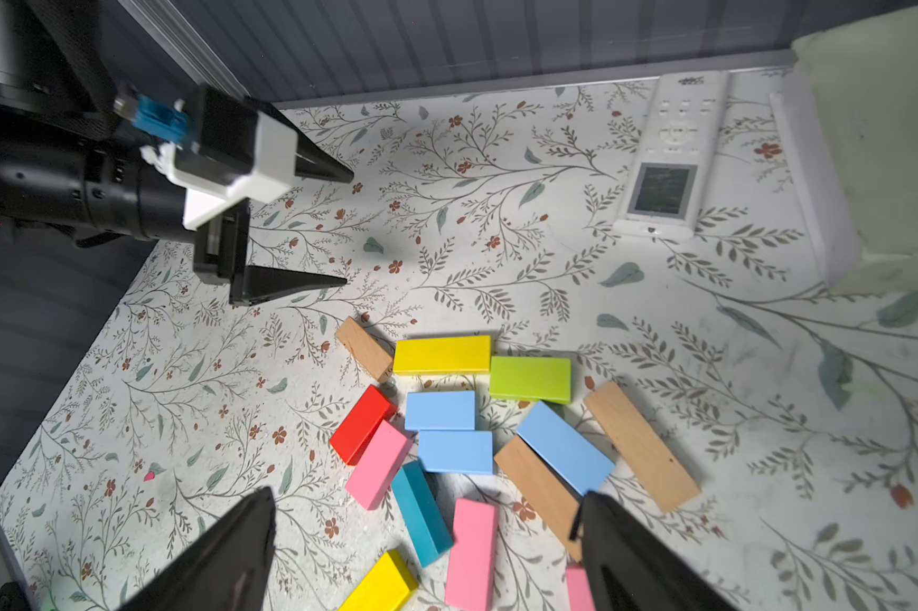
Is it true that the white remote seen at x=663, y=194 is anywhere but the left half of the image? Answer: yes
Is the statement 'the white remote seen at x=663, y=194 is to the right of the gripper, as the camera sees it' true or false? Answer: true
If the gripper swept sideways toward the red block seen at x=374, y=410, which of its sides, left or right, would the gripper reach first, as seen from the camera? Answer: right
